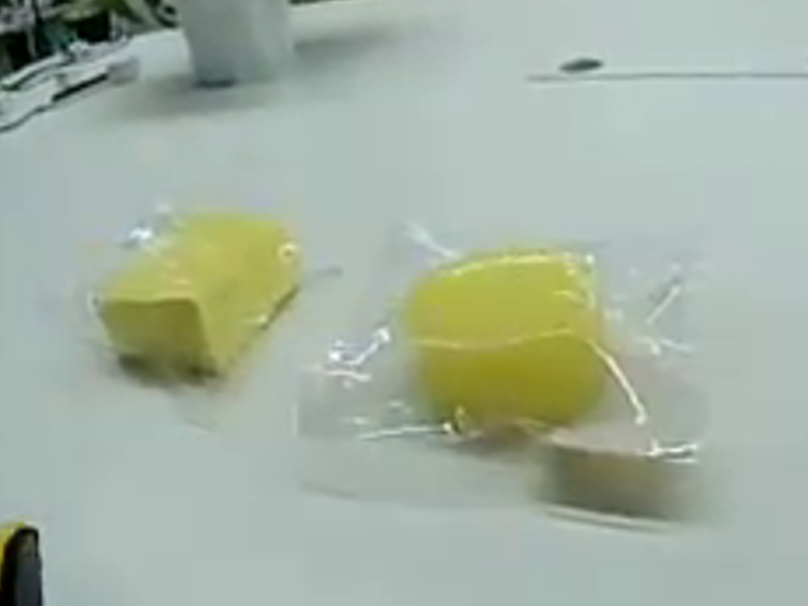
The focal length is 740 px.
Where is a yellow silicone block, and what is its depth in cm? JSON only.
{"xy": [508, 327], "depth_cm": 25.4}
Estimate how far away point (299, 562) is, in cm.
21.7
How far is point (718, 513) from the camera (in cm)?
20.8
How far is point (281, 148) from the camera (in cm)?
59.5
